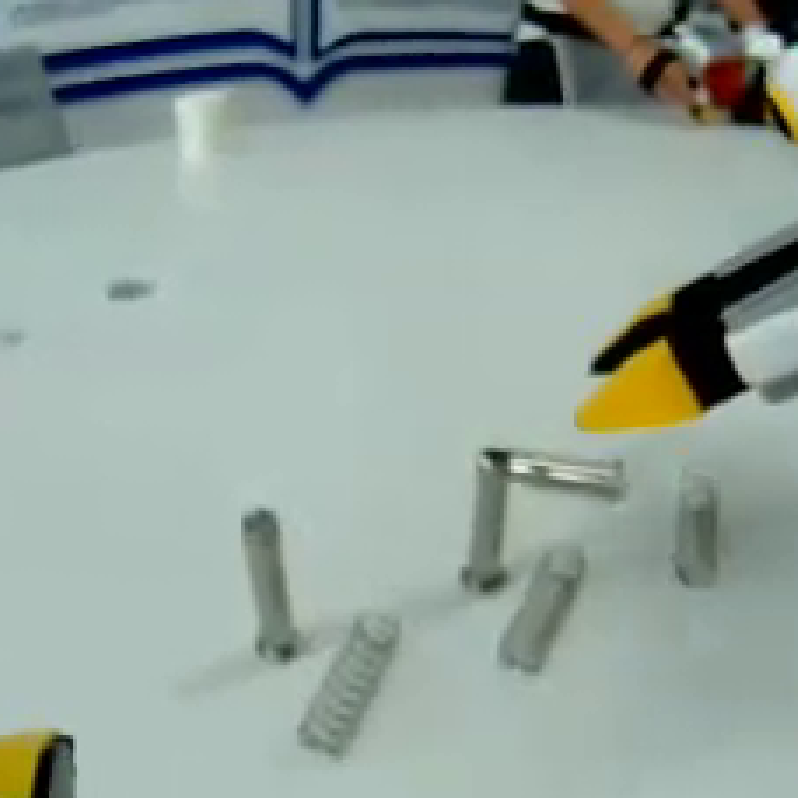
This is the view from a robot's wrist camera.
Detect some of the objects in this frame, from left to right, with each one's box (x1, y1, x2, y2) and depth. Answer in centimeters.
white cup: [172, 88, 234, 168]; 85.8 cm
metal pin: [242, 508, 304, 662]; 23.5 cm
metal pin: [298, 612, 399, 756]; 22.5 cm
metal pin: [458, 448, 626, 592]; 26.8 cm
metal pin: [500, 546, 584, 676]; 24.0 cm
metal pin: [676, 472, 721, 588]; 29.4 cm

